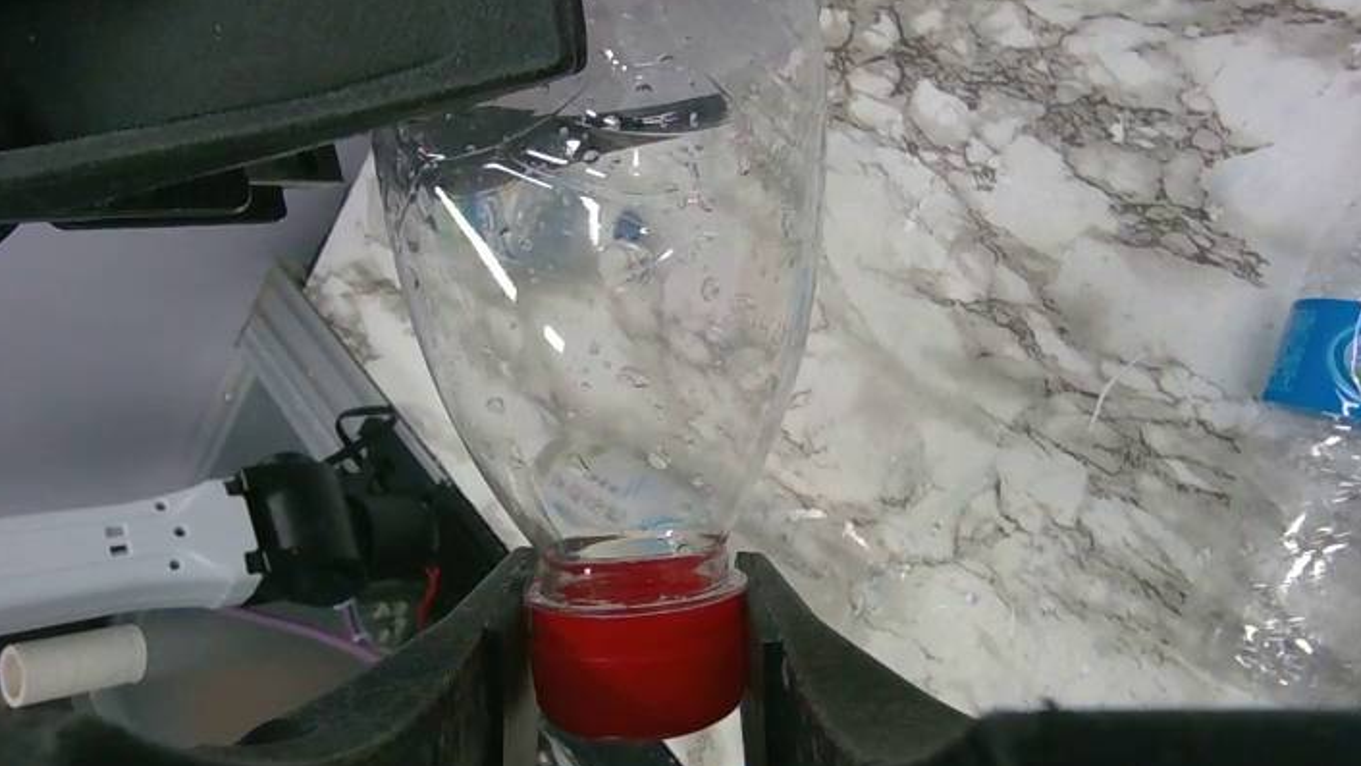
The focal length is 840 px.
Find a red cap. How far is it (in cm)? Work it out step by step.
Pixel: (635, 670)
Opposite edges: (635, 559), (642, 740)
Apparent size = sqrt((642 - 635)^2 + (740 - 559)^2) = 181 px
Physical size: about 2.5 cm
Distance from the camera = focal length * physical size / apparent size = 840 * 2.5 / 181 = 11.6 cm
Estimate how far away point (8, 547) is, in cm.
39.2
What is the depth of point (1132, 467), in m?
0.37
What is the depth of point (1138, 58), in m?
0.37
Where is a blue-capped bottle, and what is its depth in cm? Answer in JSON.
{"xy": [1356, 452], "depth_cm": 32.6}
